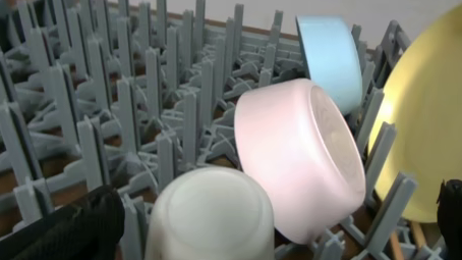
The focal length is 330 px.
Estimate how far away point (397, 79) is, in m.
0.34
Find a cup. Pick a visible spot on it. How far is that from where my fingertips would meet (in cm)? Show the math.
Where the fingertips would meet: at (273, 200), depth ≈ 9.5 cm
Cup: at (212, 220), depth ≈ 14.8 cm
Forward = object depth - fingertip depth = 14.8 - 9.5 = 5.3 cm
Right of the fingertips ≈ -2.8 cm
Down from the fingertips ≈ 2.8 cm
Total distance = √(forward² + right² + down²) = √(5.3² + (-2.8)² + 2.8²) = 6.6 cm
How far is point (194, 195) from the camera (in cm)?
15.8
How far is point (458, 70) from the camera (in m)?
0.28
